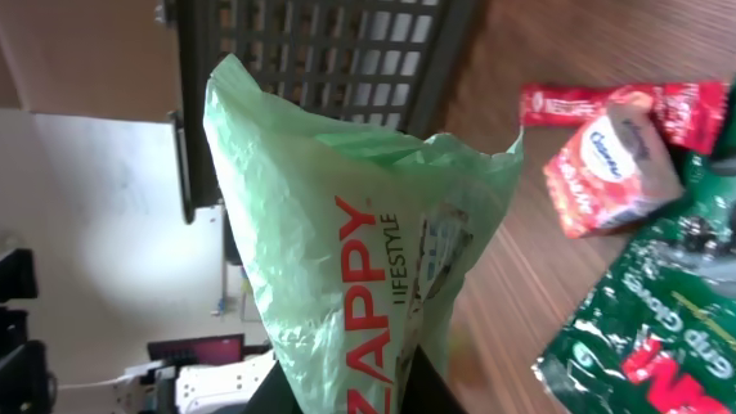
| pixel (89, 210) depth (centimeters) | 252.7 |
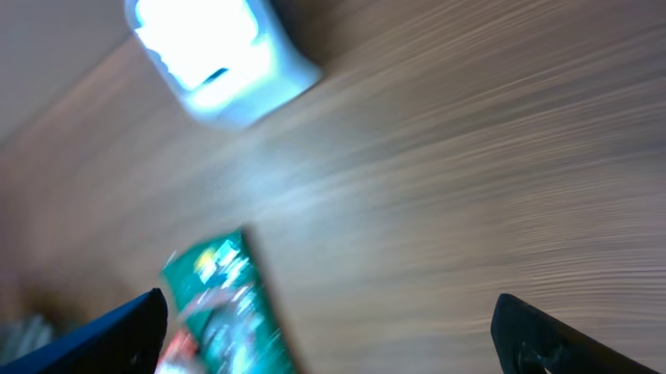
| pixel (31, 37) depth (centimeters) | 34.0 |
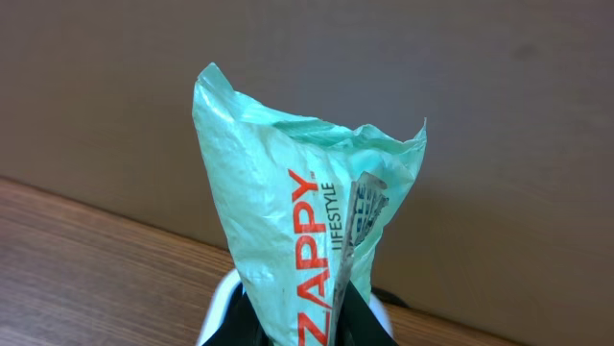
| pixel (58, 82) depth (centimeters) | 18.4 |
